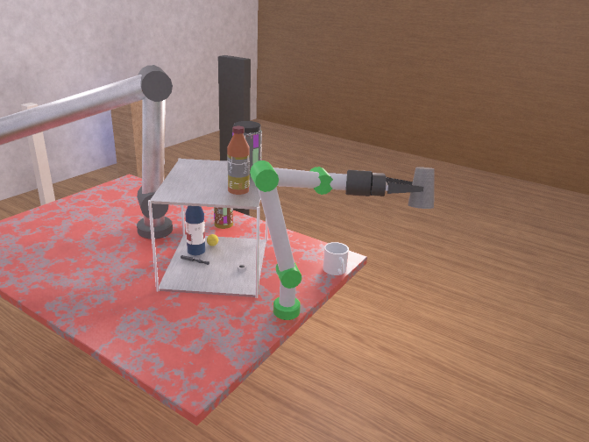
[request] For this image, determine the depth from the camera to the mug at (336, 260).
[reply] 1.54 m
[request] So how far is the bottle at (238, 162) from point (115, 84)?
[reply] 0.50 m
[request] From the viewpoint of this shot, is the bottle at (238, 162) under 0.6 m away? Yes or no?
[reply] no
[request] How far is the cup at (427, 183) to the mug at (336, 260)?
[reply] 0.40 m
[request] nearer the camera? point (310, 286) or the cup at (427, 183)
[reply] the cup at (427, 183)
